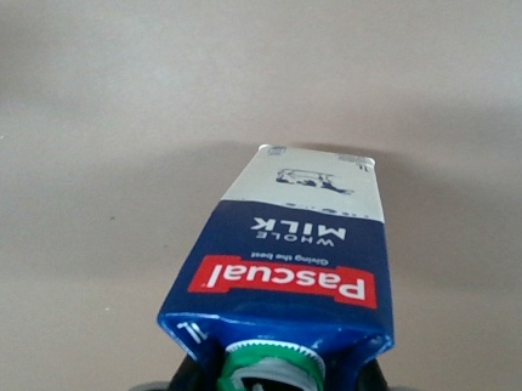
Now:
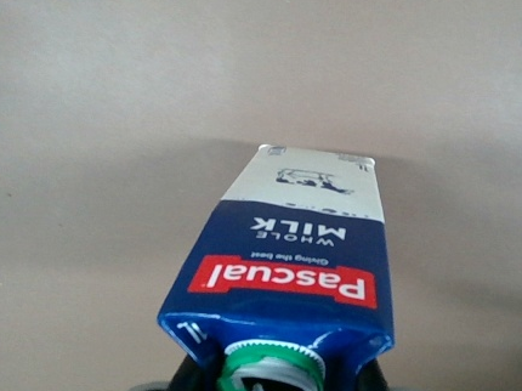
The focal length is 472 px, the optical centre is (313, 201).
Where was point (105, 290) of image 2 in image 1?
hidden
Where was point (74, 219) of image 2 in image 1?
[179, 237]
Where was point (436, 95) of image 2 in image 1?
out of view
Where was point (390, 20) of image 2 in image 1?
[509, 1]
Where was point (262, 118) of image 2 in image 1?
[373, 118]
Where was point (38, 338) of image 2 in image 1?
[147, 360]
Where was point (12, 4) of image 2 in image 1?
[106, 17]
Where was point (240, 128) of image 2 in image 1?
[350, 130]
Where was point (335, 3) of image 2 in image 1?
out of view
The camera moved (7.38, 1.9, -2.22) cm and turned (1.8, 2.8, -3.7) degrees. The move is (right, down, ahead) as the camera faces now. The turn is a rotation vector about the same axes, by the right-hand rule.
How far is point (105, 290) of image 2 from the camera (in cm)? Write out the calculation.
In image 1: hidden, so can't triangulate
Estimated depth ≈ 41.4 cm
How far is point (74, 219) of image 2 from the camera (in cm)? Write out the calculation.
In image 1: (179, 237)
Lens distortion: small
With the camera's turn undone = (179, 237) rotated by (-1.8, -2.8, 3.7) degrees = (151, 243)
Disparity in x = 151 − 74 = 77 px
Pixels from centre = 151 − 313 = -162 px
Depth = (focal length × move right − pixels from centre × move ahead) / disparity = (472 × 7.38 − (-162) × (-2.22)) / 77 = (3483.36 − 359.64) / 77 = 3123.72 / 77 = 40.6 cm
